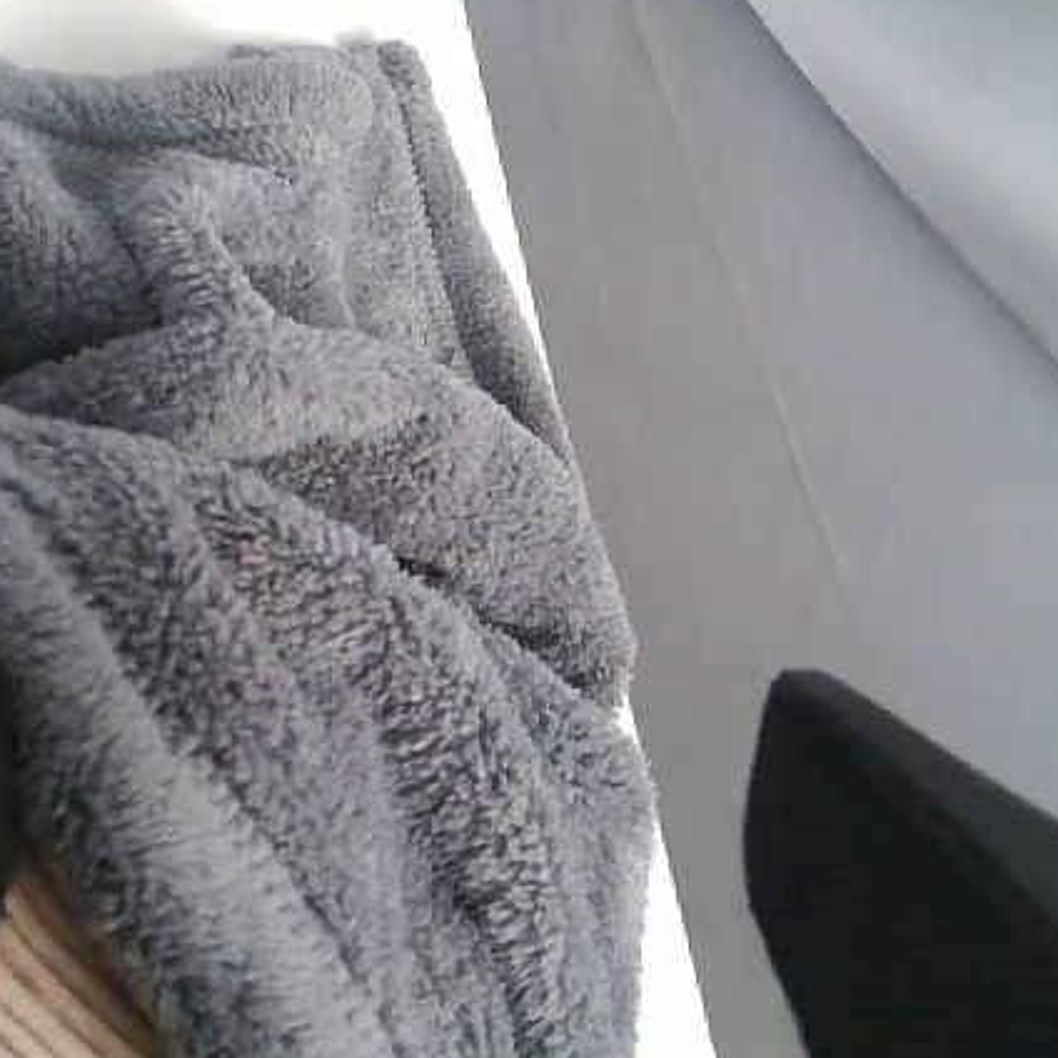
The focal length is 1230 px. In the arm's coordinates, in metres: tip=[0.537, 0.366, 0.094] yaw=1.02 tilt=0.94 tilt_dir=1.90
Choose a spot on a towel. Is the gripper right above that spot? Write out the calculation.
Towel: at (140, 380)
Where the gripper would land: (273, 823)
Offset right in the image ≈ 0.017 m, ignoring height (the point only appears left of the landing spot because of the viewpoint)
Offset up in the image ≈ 0.074 m
Image right, in the arm's axes = (cos(yaw), sin(yaw)) = (cos(1.02), sin(1.02)) = (0.523, 0.852)
Image up, in the arm's axes = (-sin(yaw), cos(yaw)) = (-0.852, 0.523)
Move = offset right × image right + offset up × image up = 0.017 × (0.523, 0.852) + 0.074 × (-0.852, 0.523) = (-0.054, 0.053) m
Target = tip + move = (0.537, 0.366) + (-0.054, 0.053) = (0.483, 0.419) m
Length of the move = √((-0.054)² + 0.053²) = 0.076 m
Lined up (within 0.02 m)? 0.076 ≥ 0.02, so no
